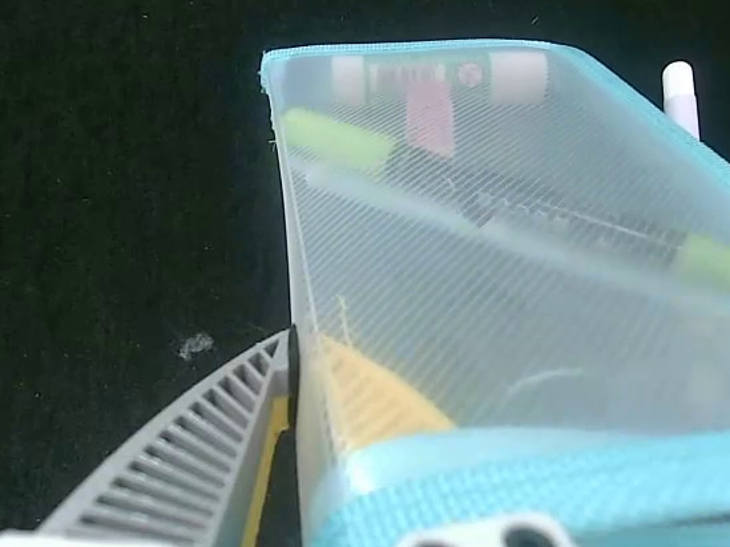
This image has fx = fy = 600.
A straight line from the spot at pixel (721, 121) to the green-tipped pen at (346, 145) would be 0.15m long.
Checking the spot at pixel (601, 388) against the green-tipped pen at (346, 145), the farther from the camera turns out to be the green-tipped pen at (346, 145).
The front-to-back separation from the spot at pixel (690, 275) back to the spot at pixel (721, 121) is 0.06m.
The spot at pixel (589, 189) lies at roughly 0.21m from the camera.
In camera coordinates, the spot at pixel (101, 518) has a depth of 0.08m.
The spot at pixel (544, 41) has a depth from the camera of 0.24m.
